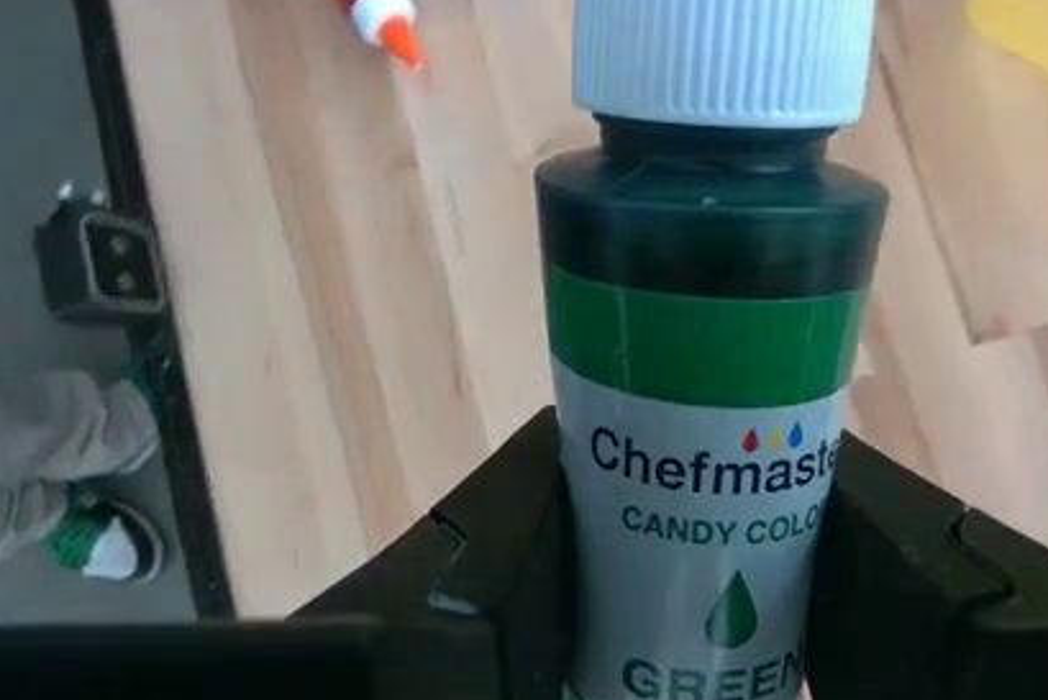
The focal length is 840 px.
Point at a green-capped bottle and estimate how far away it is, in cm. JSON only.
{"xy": [705, 226], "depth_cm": 6.7}
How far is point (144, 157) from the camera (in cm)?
42.6
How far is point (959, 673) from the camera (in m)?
0.060
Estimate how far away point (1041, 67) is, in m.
0.374
